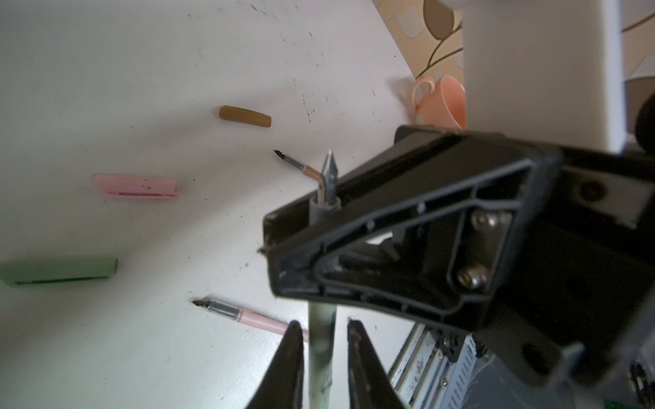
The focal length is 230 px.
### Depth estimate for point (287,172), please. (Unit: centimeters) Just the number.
28.6

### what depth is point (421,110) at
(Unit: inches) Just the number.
17.2

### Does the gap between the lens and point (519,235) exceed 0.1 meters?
Nope

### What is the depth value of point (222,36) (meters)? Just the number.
0.288

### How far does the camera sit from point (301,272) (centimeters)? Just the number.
6.9

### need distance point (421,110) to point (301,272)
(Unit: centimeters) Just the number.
45.5

